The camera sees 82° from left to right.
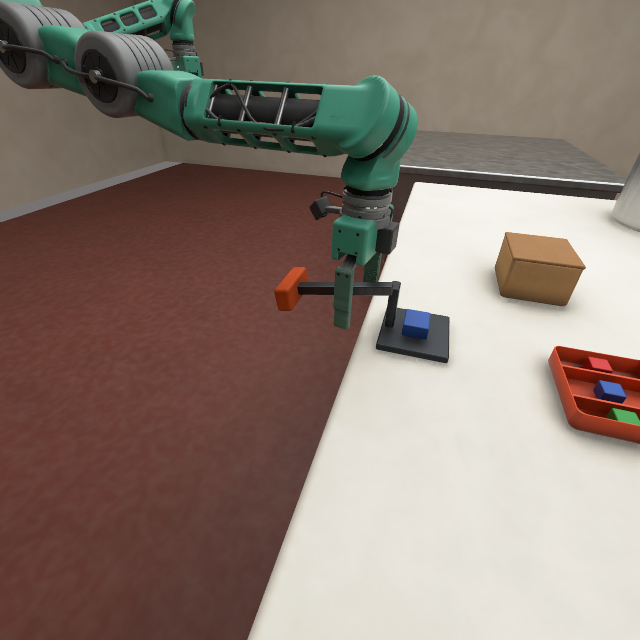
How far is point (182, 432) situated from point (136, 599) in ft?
1.862

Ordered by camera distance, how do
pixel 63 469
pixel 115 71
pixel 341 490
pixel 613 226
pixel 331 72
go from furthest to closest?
pixel 331 72
pixel 63 469
pixel 613 226
pixel 115 71
pixel 341 490

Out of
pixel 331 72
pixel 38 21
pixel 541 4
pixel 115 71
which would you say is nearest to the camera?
pixel 115 71

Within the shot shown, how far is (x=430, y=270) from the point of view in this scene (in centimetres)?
81.3

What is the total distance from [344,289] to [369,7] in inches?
193.25

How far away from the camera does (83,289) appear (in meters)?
2.406

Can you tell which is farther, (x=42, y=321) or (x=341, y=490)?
(x=42, y=321)

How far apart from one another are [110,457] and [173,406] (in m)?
0.298

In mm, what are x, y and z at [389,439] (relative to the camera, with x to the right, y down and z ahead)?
(83, 142, 436)

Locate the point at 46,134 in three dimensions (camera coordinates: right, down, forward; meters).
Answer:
(-2.926, -1.985, 3.923)

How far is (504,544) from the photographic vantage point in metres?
0.341

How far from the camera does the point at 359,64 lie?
169.93 inches

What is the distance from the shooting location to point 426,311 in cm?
67.2

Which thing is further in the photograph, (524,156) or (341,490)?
(524,156)

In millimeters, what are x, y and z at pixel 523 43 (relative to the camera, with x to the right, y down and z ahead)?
(2112, -2870, 3806)

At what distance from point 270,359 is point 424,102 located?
3993 millimetres

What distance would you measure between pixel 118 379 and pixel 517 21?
4.875m

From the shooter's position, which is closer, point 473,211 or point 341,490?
point 341,490

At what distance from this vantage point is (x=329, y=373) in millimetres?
1789

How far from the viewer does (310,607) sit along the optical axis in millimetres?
298

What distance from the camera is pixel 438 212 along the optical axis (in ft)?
3.783

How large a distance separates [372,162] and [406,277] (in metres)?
0.385

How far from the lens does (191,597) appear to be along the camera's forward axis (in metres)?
1.021
